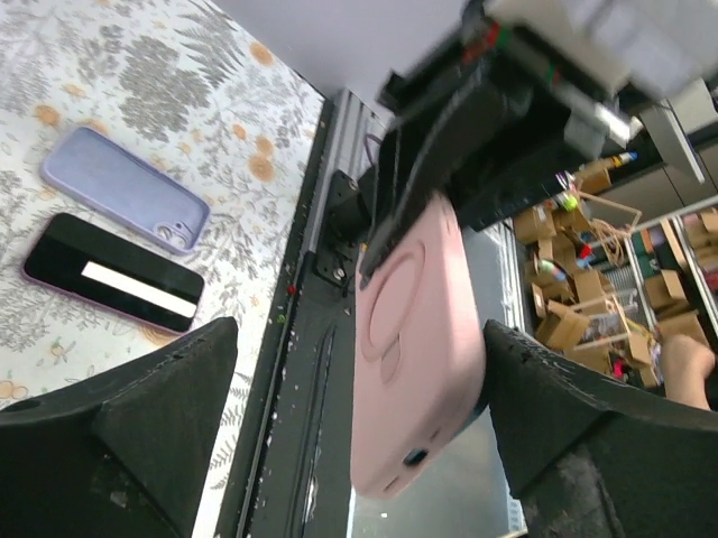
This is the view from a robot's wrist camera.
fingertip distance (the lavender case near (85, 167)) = 39.4 cm
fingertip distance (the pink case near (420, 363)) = 2.5 cm
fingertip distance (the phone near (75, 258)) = 34.0 cm
